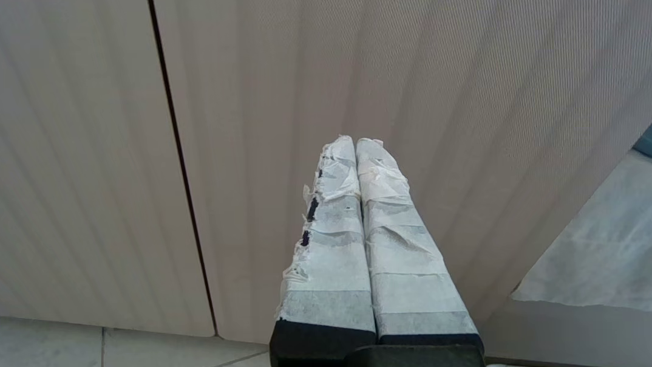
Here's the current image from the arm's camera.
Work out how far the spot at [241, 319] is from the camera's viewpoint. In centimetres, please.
62.2cm.
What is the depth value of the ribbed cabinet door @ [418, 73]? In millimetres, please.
312mm.
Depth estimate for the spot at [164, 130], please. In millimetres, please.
367mm.
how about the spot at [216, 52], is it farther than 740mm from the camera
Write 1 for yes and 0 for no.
0
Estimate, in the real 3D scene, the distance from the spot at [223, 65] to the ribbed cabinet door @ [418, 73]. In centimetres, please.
15.6cm.
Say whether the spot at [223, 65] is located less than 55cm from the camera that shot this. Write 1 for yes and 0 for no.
1
